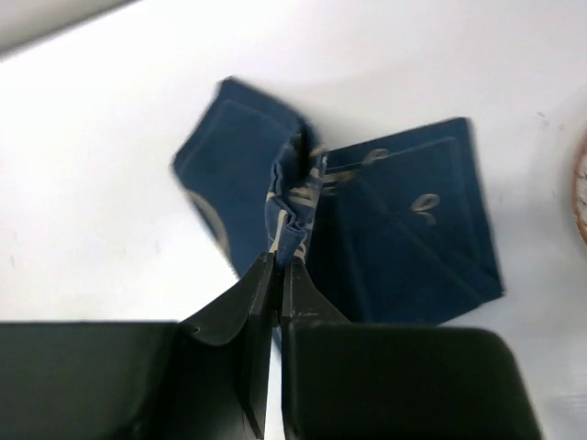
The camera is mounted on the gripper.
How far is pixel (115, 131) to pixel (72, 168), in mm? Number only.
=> 75
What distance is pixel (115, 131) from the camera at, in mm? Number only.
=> 449
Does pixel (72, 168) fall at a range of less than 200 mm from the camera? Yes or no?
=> No
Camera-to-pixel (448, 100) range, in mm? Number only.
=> 370
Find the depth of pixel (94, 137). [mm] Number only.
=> 455
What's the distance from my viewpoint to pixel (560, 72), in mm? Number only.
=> 351
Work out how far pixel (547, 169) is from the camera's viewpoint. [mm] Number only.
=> 348
